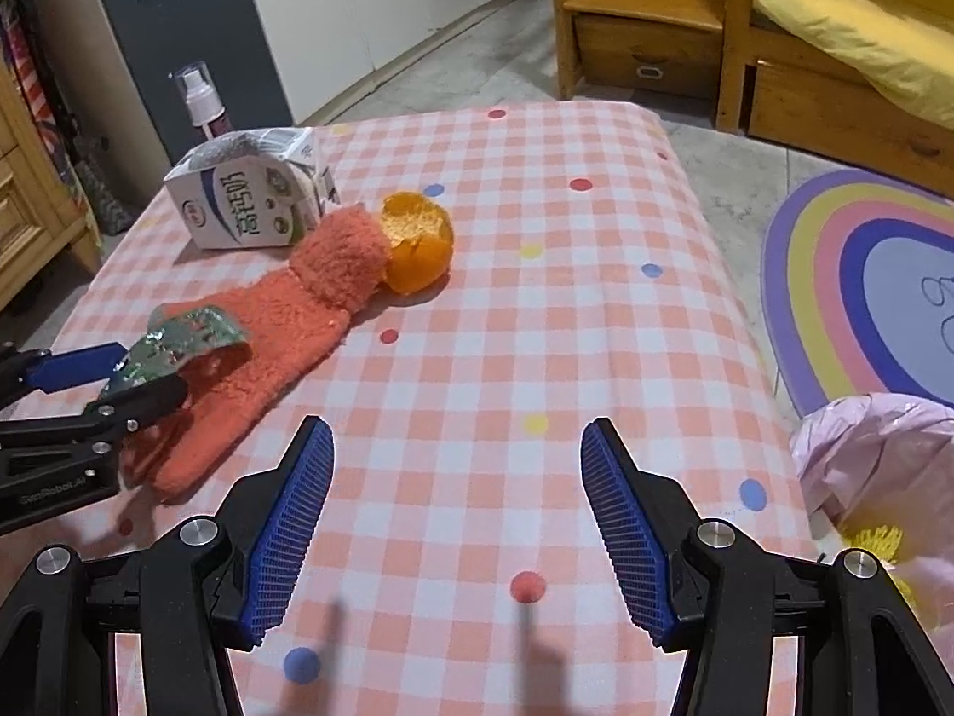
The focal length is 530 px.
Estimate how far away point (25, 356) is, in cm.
19.2
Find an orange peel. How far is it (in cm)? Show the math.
Pixel: (416, 239)
Endpoints: (389, 244), (454, 240)
Span in pixels = sqrt((454 - 389)**2 + (244 - 240)**2) = 65 px
True span ~ 3.3 cm
Depth = focal length * true span / span in pixels = 530 * 3.3 / 65 = 26.9 cm
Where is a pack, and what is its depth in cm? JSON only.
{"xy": [186, 337], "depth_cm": 23.1}
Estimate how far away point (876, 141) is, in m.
0.894
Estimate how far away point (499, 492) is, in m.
0.193
